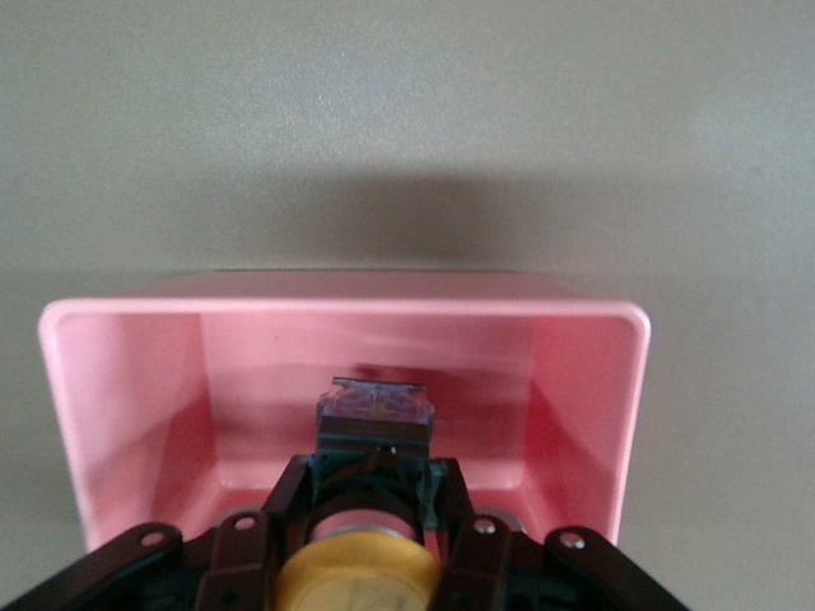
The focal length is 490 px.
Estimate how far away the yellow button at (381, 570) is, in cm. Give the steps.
True size ≈ 3.2 cm
Endpoints: (280, 570), (438, 570)
Size in the image = 438 - 280 = 158 px
Distance = focal length * true size / size in the image = 490 * 3.2 / 158 = 9.9 cm
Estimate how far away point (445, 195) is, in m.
0.180
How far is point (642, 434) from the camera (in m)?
0.207
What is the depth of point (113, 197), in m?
0.178
